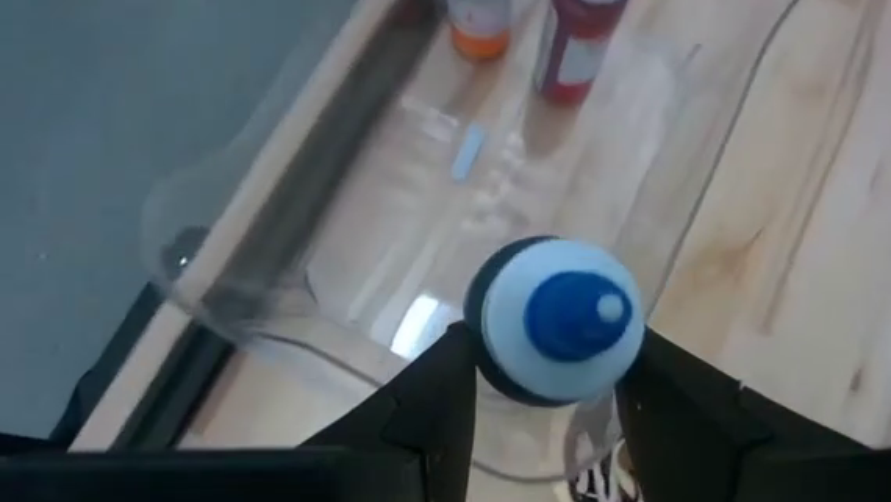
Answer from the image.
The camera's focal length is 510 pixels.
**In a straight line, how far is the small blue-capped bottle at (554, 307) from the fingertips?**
About 0.031m.

